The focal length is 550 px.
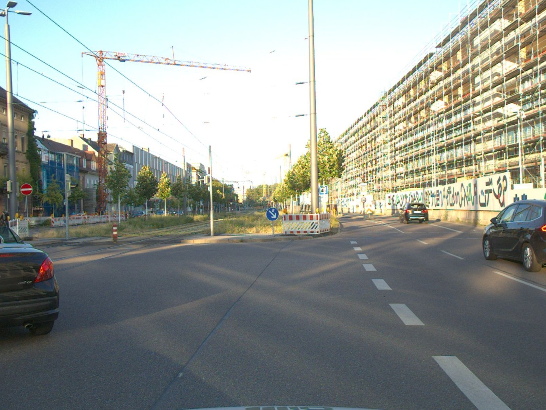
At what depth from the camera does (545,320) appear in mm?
7422

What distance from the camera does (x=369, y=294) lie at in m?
9.53

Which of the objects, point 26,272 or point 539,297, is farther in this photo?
point 539,297

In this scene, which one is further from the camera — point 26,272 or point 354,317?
point 354,317

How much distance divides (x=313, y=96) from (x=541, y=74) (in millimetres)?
31892

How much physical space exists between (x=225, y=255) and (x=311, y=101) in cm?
1300

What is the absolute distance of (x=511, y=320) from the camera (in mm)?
7374

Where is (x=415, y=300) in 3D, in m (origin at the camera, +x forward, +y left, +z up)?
(9.06, -2.32, -1.48)

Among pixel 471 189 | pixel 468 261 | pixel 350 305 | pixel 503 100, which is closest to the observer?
pixel 350 305

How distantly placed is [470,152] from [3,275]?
59.1m

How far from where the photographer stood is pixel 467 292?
974 centimetres

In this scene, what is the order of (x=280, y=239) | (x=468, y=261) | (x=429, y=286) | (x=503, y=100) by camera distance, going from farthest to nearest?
(x=503, y=100) > (x=280, y=239) > (x=468, y=261) > (x=429, y=286)

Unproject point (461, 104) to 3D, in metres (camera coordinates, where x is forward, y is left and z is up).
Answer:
(64.59, -21.89, 11.20)

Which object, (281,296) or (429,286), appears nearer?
(281,296)

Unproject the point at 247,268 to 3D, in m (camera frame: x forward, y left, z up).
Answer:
(13.85, 0.63, -1.51)

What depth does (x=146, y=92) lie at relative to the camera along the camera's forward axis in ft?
85.0

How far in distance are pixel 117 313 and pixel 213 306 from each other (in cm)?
145

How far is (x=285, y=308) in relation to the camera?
331 inches

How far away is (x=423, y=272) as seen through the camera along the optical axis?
12531 millimetres

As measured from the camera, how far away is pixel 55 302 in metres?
6.12

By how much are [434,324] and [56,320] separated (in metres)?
4.63

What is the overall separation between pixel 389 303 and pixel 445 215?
40.7m

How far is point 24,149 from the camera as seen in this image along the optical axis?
7288cm
